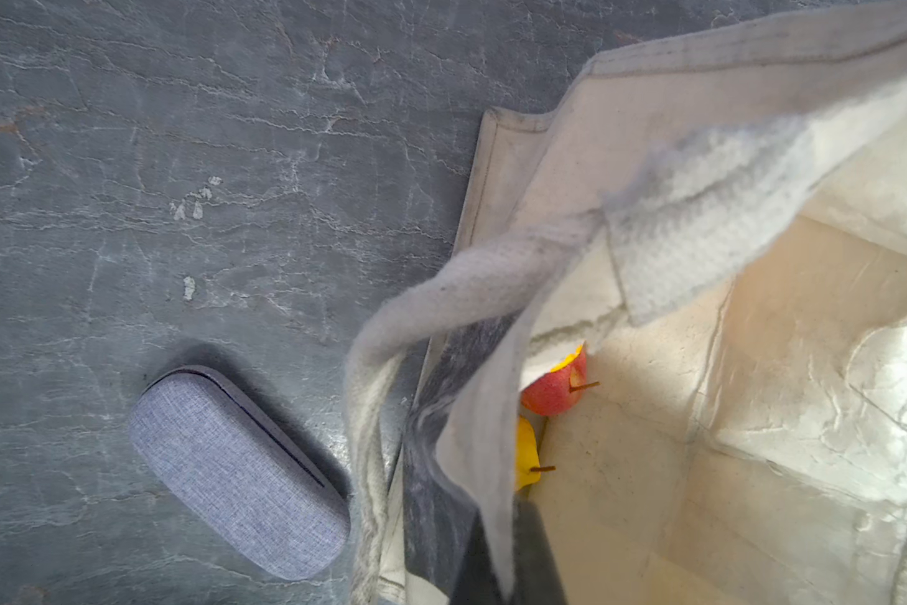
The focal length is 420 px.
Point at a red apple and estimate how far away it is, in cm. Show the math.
Location: (558, 387)
Opposite edges: (531, 411), (585, 369)
Apparent span = √((585 − 531)² + (411 − 369)²) = 68 px
True span ≈ 5.2 cm
Depth = focal length × true span / apparent span = 420 × 5.2 / 68 = 32.1 cm
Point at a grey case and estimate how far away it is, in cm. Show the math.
Location: (218, 452)
Opposite edges: (150, 387), (330, 561)
Apparent span = √((330 − 150)² + (561 − 387)²) = 250 px
True span ≈ 15.8 cm
Depth = focal length × true span / apparent span = 420 × 15.8 / 250 = 26.5 cm
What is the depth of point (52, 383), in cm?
26.2
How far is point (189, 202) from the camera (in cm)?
27.2
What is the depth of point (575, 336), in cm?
9.0
